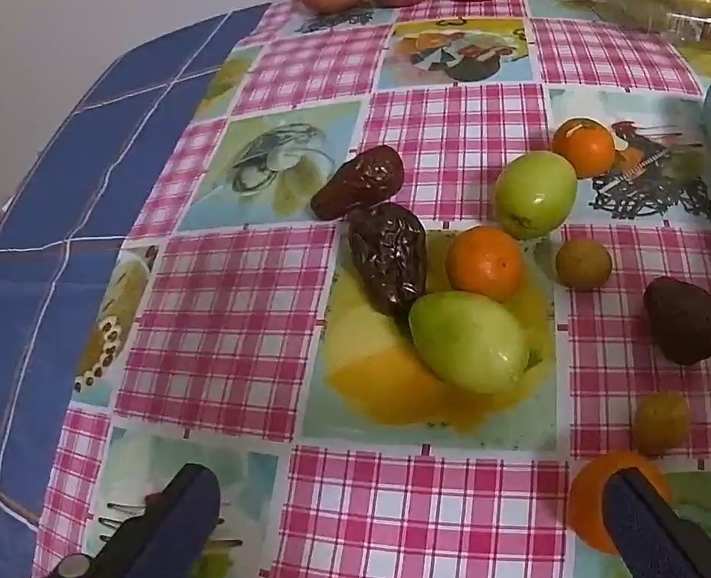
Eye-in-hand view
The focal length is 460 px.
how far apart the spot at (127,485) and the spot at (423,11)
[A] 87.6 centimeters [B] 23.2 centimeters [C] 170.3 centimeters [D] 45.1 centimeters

D

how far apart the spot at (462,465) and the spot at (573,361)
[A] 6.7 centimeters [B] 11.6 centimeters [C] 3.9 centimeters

A

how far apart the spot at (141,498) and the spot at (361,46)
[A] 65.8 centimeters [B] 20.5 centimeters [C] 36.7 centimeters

C

